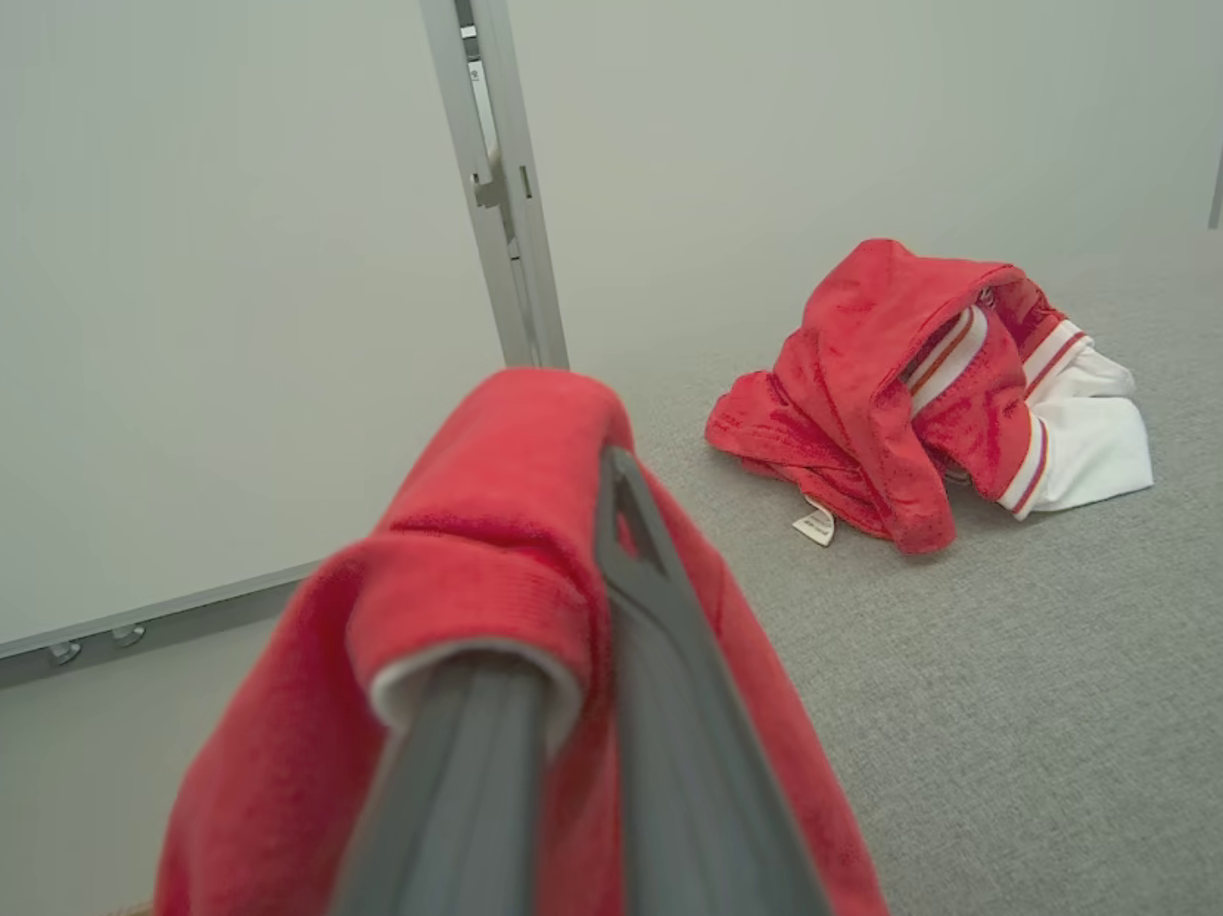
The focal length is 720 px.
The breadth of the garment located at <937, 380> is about fifteen centimetres.
